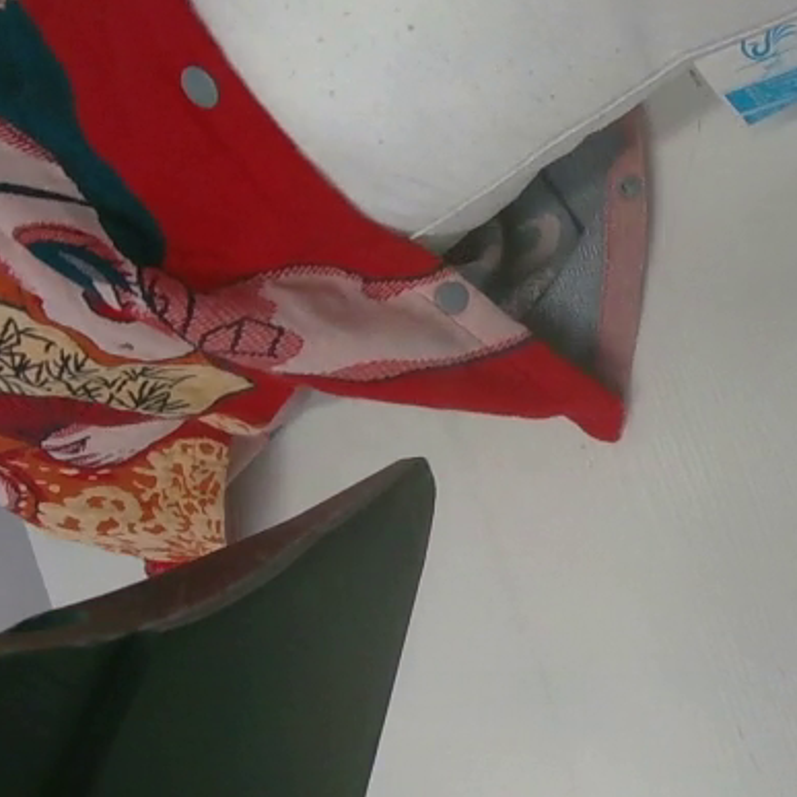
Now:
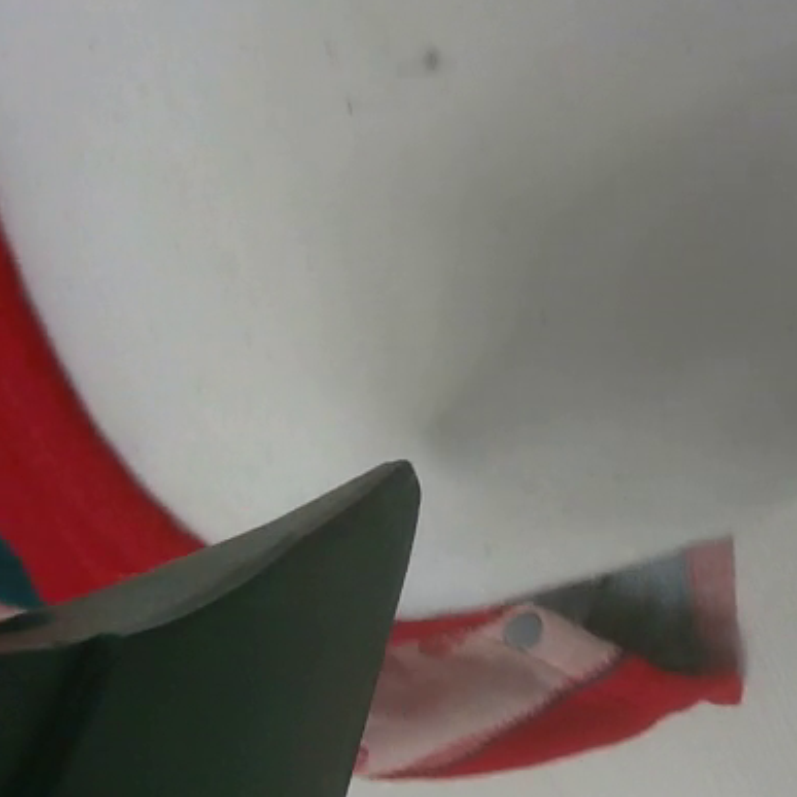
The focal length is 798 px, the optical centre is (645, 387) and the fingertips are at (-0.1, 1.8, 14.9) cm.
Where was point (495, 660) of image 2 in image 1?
[423, 312]
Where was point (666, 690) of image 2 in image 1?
[568, 381]
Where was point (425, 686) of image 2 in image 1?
[357, 311]
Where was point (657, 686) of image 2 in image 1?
[561, 374]
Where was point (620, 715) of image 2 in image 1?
[523, 389]
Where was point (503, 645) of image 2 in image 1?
[432, 305]
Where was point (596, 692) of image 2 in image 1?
[505, 362]
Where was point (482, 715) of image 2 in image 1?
[403, 346]
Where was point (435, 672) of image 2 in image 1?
[369, 306]
